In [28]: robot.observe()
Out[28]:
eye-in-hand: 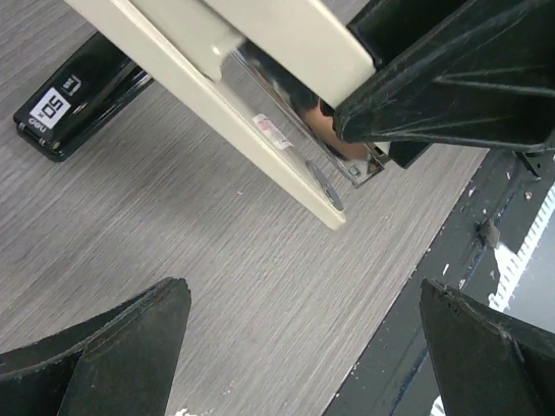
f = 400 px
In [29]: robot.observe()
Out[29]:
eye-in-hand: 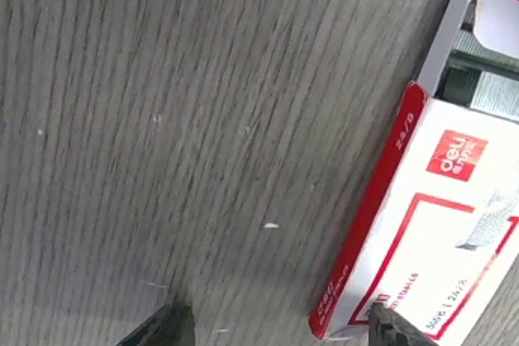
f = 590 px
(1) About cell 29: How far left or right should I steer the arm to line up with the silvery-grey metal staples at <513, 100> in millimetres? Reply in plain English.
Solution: Roughly 47 mm to the right for the silvery-grey metal staples at <513, 100>.
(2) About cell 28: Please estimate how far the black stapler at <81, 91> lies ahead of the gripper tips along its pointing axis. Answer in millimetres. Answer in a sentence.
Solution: It's 131 mm.
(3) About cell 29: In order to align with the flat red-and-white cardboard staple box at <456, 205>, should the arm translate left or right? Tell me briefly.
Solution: Right, no doubt.
